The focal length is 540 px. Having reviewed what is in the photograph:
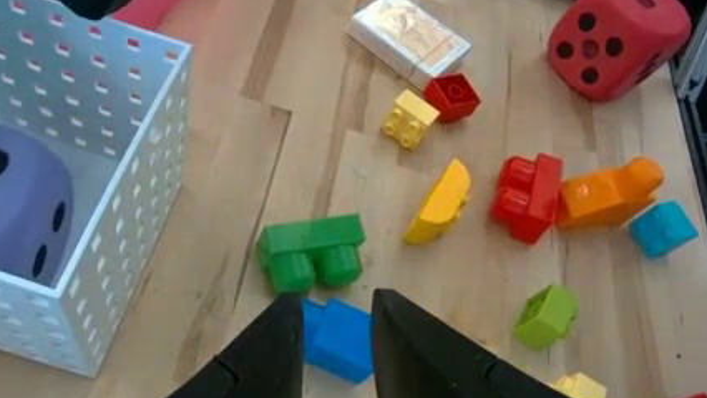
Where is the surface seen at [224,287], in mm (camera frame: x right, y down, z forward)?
(-81, 55, 328)

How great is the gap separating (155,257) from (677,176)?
45.6 centimetres

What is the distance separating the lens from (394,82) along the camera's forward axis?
47.2 centimetres

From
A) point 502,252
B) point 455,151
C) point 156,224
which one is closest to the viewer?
point 156,224

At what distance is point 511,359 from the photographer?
1.191ft

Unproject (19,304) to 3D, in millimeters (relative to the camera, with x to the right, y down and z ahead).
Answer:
(-130, 41, 193)

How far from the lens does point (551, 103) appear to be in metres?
0.52

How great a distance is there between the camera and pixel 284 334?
8.2 centimetres

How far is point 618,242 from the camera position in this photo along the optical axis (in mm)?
447

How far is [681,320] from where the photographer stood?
423mm

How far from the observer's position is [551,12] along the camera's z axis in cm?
59.9

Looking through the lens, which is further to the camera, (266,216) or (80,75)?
(266,216)

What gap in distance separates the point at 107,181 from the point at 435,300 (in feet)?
0.76

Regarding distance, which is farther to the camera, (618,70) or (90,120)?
(618,70)

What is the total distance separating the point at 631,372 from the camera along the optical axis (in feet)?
1.26

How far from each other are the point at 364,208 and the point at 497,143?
0.14 meters

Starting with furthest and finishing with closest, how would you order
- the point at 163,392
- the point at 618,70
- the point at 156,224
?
the point at 618,70
the point at 156,224
the point at 163,392

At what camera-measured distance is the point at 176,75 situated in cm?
25.0

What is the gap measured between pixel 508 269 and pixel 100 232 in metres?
0.29

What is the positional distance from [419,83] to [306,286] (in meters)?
0.23

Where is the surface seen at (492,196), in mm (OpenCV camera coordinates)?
(106, -2, 434)

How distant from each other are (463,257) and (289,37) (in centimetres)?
23.6

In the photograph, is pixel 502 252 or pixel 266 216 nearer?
pixel 266 216
